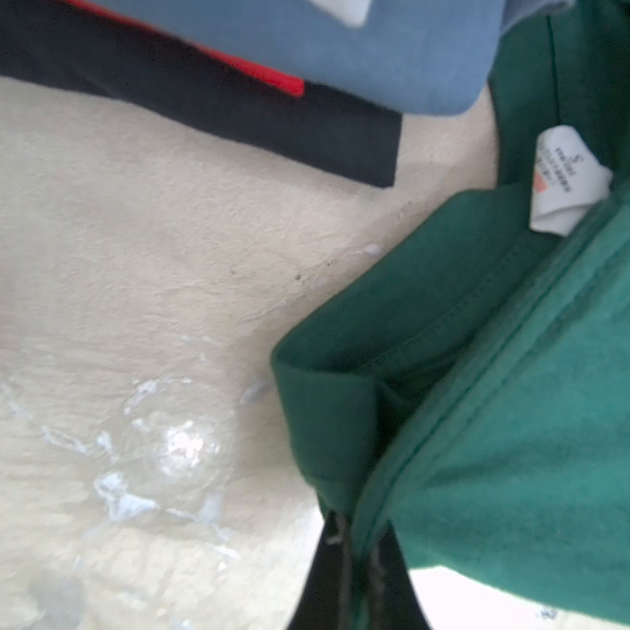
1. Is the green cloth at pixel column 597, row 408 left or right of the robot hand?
With the gripper as reference, the green cloth at pixel column 597, row 408 sits to the right.
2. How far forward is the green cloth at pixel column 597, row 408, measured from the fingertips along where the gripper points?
The forward offset of the green cloth at pixel column 597, row 408 from the gripper's fingertips along the approach axis is 14 millimeters.
